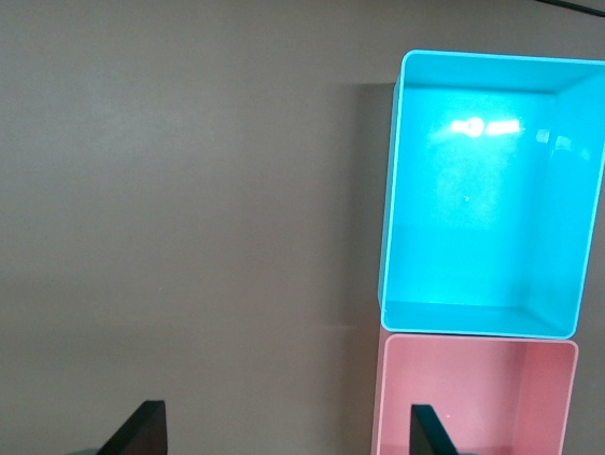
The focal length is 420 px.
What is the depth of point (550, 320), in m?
0.542
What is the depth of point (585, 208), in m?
0.490
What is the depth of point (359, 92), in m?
0.552
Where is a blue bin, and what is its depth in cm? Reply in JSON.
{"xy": [500, 137], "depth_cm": 56.3}
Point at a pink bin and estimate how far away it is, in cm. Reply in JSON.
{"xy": [496, 393], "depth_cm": 62.2}
